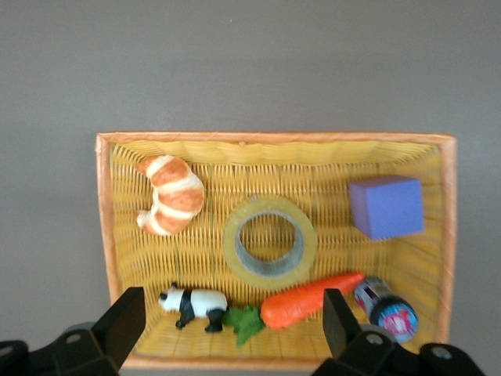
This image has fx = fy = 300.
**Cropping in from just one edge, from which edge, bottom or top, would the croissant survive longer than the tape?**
bottom

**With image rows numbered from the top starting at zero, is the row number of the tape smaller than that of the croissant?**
no

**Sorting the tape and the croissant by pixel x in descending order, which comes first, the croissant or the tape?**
the tape

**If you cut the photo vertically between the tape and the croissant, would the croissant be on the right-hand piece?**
no

